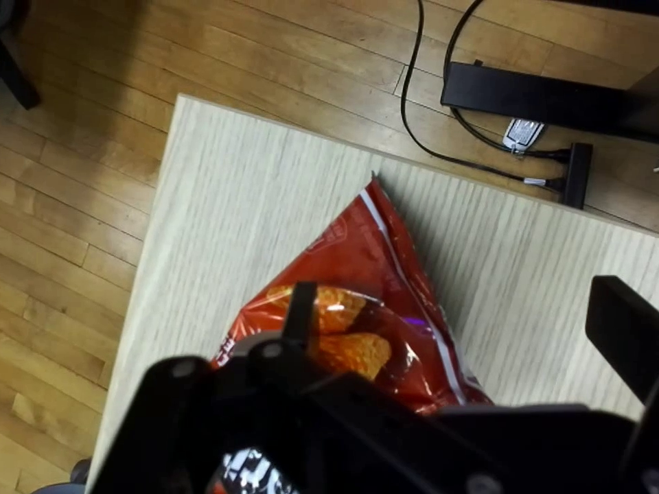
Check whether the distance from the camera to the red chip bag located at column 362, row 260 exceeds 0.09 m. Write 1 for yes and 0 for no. 1
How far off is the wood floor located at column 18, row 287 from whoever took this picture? 1.329 m.
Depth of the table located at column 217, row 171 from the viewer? 0.236 m.
